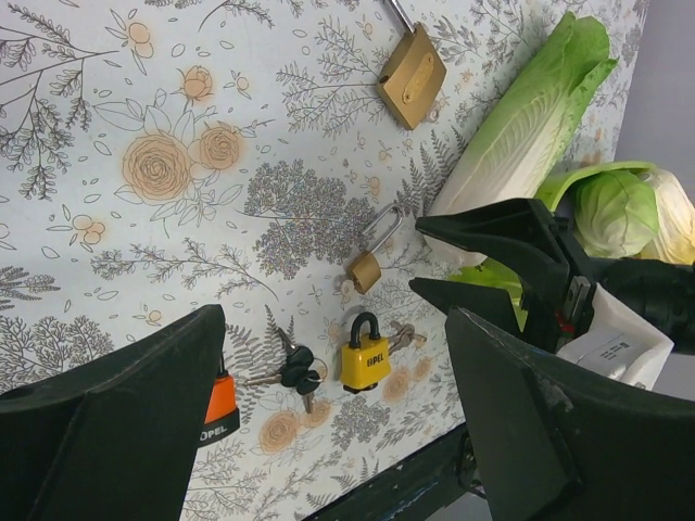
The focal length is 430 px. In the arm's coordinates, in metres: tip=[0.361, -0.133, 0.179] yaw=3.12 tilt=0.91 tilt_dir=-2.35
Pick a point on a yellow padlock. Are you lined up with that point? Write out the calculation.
Yellow padlock: pixel (365, 355)
Going straight down, the gripper lands at: (168, 242)
Offset right in the image ~ 0.149 m
Offset up in the image ~ -0.118 m
Image right, in the arm's axes = (cos(yaw), sin(yaw)) = (cos(3.12), sin(3.12)) = (-1.000, 0.022)
Image up, in the arm's axes = (-sin(yaw), cos(yaw)) = (-0.022, -1.000)
Move = offset right * image right + offset up * image up = 0.149 * (-1.000, 0.022) + (-0.118) * (-0.022, -1.000) = (-0.146, 0.121) m
Target = tip + move = (0.361, -0.133) + (-0.146, 0.121) = (0.215, -0.012) m
Length of the move = sqrt((-0.146)**2 + 0.121**2) = 0.190 m
Lined up (within 0.02 m)? 0.190 >= 0.02, so no
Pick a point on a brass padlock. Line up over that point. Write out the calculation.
Brass padlock: pixel (411, 78)
Going straight down, the gripper lands at: (168, 242)
Offset right in the image ~ 0.194 m
Offset up in the image ~ 0.110 m
Image right, in the arm's axes = (cos(yaw), sin(yaw)) = (cos(3.12), sin(3.12)) = (-1.000, 0.022)
Image up, in the arm's axes = (-sin(yaw), cos(yaw)) = (-0.022, -1.000)
Move = offset right * image right + offset up * image up = 0.194 * (-1.000, 0.022) + 0.110 * (-0.022, -1.000) = (-0.196, -0.106) m
Target = tip + move = (0.361, -0.133) + (-0.196, -0.106) = (0.165, -0.239) m
Length of the move = sqrt((-0.196)**2 + (-0.106)**2) = 0.223 m
Lined up already (within 0.02 m)? 0.223 >= 0.02, so no
